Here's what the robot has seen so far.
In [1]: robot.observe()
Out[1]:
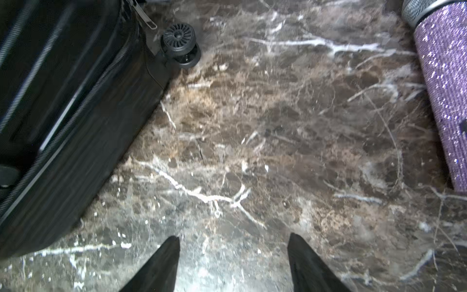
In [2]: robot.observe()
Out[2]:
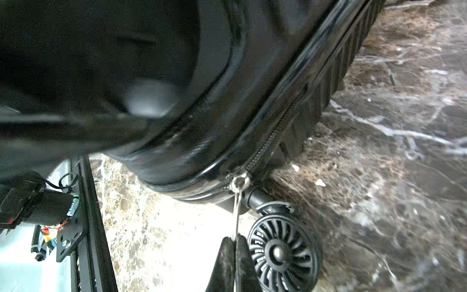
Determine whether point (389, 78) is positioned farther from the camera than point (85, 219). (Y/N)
N.
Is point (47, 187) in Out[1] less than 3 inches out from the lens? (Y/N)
N.
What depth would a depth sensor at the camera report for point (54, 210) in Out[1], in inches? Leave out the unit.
8.4
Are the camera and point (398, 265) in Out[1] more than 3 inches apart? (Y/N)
Y.
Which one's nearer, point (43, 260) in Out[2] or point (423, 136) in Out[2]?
point (423, 136) in Out[2]
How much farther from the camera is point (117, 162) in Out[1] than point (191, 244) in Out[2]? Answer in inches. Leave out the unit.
3.0
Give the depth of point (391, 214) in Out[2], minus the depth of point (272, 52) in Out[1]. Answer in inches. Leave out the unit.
-5.4
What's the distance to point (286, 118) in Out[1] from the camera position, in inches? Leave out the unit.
9.2
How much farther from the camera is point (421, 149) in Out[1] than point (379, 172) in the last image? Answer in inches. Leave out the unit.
1.5
